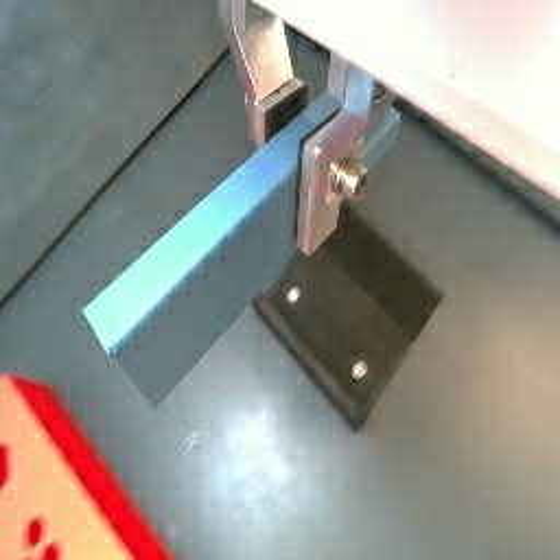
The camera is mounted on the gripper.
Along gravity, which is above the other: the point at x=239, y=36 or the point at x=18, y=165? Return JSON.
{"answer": "point at x=239, y=36"}
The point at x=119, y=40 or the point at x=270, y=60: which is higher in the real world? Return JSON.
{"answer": "point at x=270, y=60"}
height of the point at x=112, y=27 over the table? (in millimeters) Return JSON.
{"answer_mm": 71}
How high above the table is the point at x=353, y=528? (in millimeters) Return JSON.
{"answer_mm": 0}
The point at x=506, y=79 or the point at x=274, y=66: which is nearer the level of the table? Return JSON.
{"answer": "point at x=274, y=66"}
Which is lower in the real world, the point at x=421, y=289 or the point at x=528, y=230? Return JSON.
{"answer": "point at x=528, y=230"}
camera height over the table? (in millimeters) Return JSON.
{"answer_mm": 305}
